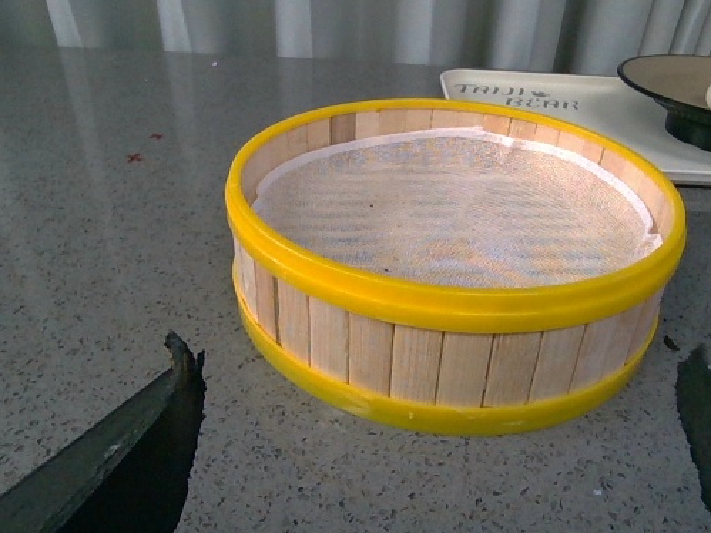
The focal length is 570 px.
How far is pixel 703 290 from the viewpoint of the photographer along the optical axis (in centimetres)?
31.2

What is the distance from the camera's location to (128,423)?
0.08 metres

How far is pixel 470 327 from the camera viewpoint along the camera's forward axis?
0.628ft

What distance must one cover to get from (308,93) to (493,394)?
49.0 cm

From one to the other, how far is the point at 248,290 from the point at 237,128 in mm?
298

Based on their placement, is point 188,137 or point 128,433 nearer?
point 128,433

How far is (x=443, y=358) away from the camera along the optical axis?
0.20m

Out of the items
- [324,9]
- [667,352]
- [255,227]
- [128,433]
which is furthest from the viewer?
[324,9]

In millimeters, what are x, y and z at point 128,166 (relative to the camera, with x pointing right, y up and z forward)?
(-171, 76, 438)

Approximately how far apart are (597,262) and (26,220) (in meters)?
0.34

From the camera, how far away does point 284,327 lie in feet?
0.77

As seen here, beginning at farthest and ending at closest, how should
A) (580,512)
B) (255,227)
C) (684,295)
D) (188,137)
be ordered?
(188,137) > (684,295) > (255,227) > (580,512)

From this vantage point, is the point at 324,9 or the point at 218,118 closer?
the point at 218,118

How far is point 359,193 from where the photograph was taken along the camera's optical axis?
0.34 metres

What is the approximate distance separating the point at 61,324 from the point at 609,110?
55.3cm

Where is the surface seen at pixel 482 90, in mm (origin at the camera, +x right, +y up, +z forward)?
(143, 198, 630)

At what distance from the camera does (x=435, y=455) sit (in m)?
0.21

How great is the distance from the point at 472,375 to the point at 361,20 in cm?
61.9

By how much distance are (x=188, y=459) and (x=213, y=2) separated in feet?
2.34

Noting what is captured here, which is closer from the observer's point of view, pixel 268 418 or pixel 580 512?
pixel 580 512

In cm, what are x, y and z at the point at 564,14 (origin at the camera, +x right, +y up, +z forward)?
(26.2, 31.4, 69.0)

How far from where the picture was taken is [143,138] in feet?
1.59

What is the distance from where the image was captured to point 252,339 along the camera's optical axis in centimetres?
26.2
